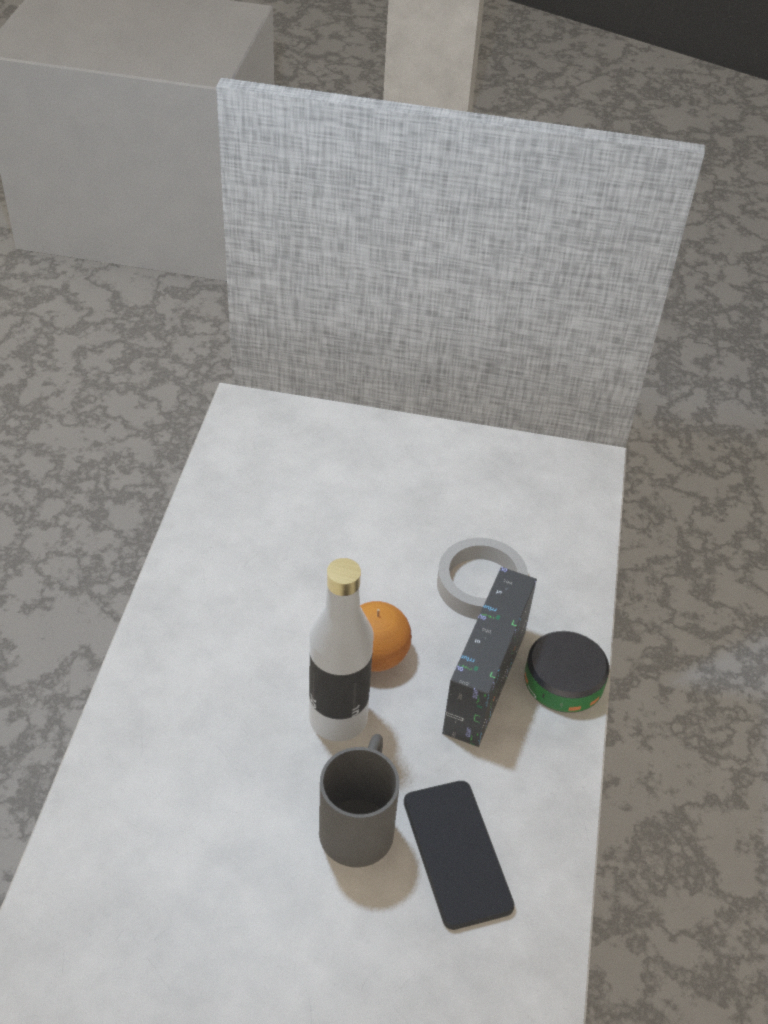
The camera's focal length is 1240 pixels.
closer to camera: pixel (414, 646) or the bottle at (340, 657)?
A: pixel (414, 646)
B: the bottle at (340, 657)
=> B: the bottle at (340, 657)
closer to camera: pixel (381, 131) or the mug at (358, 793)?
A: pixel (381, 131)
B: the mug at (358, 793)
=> B: the mug at (358, 793)
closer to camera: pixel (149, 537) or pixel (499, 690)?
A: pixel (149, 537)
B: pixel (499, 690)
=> B: pixel (499, 690)
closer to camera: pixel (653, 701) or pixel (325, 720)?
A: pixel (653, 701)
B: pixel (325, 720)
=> B: pixel (325, 720)
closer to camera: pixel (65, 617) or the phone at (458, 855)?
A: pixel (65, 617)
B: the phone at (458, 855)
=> B: the phone at (458, 855)
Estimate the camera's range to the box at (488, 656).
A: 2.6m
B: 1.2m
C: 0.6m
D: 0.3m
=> B: 1.2m
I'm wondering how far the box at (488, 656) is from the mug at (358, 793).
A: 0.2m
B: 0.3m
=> A: 0.2m
